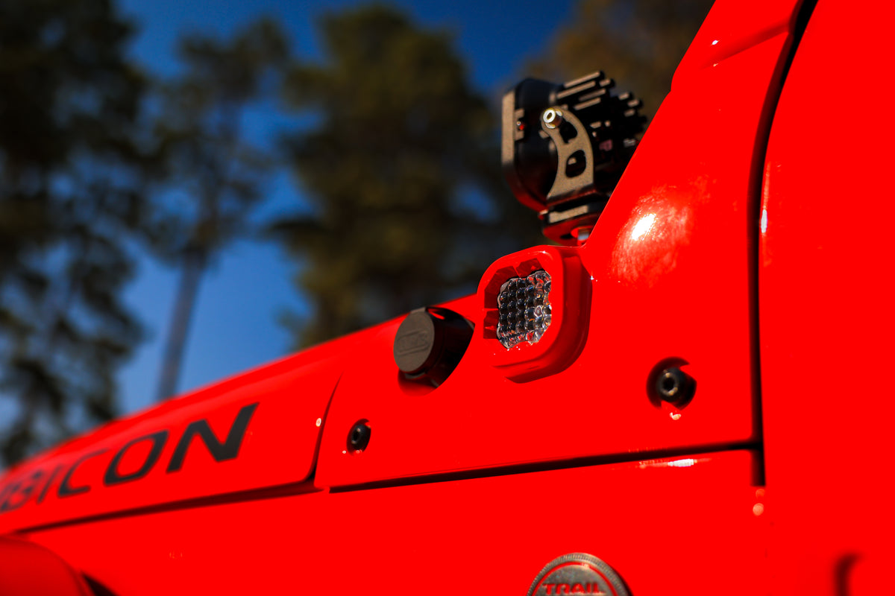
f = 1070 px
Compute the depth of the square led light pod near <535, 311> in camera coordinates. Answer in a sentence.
In this image, the depth of the square led light pod near <535, 311> is roughly 0.640 meters.

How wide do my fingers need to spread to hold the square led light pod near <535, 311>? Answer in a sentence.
To grasp the square led light pod near <535, 311>, the gripper must open about 0.082 meters.

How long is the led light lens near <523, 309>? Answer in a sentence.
The maximum extent of the led light lens near <523, 309> is roughly 0.052 meters.

